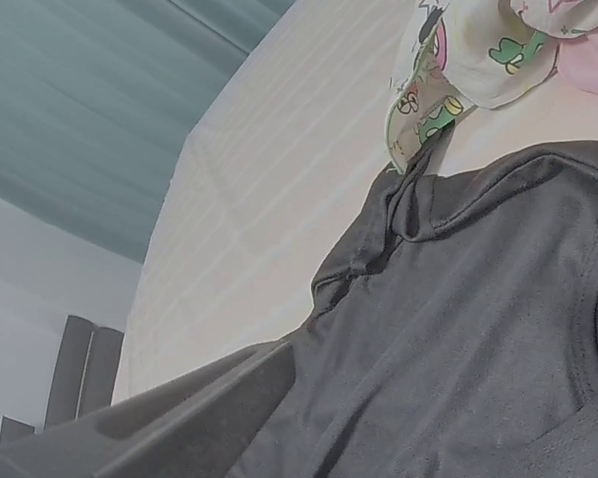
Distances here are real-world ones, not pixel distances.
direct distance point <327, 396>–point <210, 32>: 158.2 centimeters
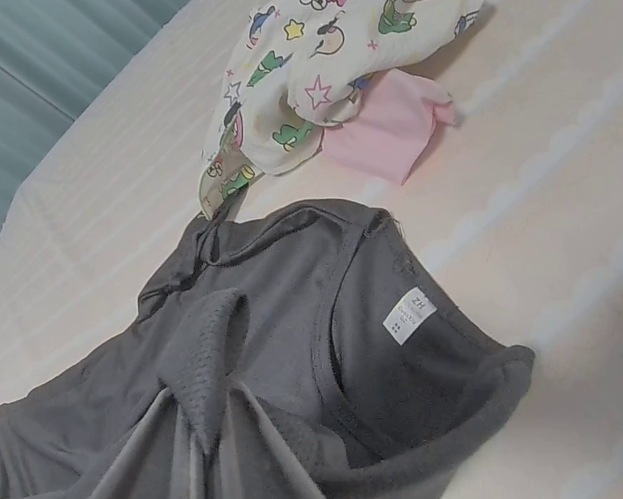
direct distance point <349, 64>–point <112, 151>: 61.4 centimeters
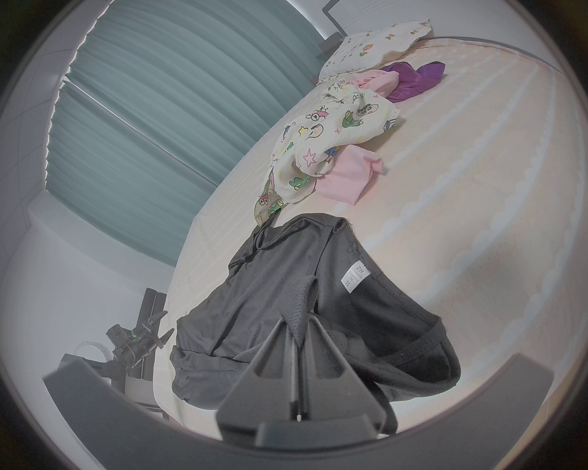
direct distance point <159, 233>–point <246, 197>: 202.3 centimeters
